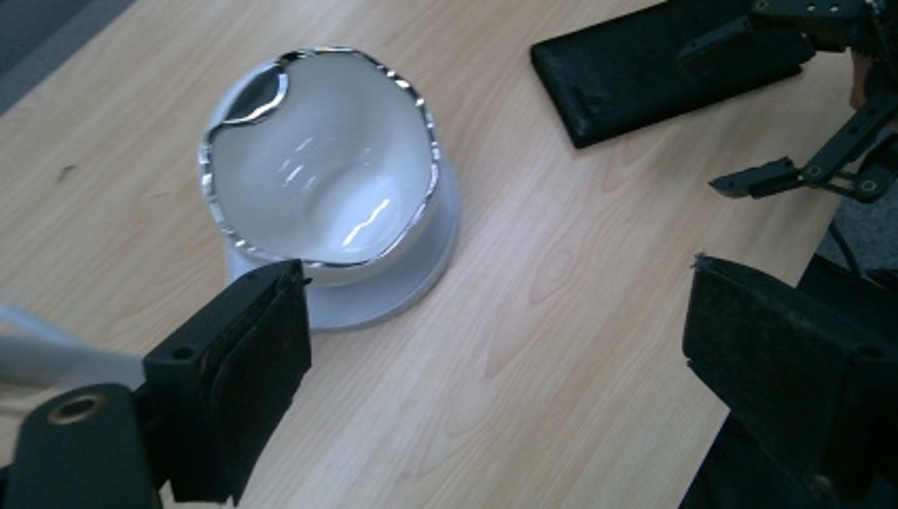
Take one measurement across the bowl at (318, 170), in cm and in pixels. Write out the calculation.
Actual size ≈ 12.1 cm
Edge pixels: (215, 115), (432, 209)
Apparent size = √((432 - 215)² + (209 - 115)²) = 236 px
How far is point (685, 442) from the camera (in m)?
0.268
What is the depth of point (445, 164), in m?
0.334
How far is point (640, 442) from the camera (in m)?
0.270
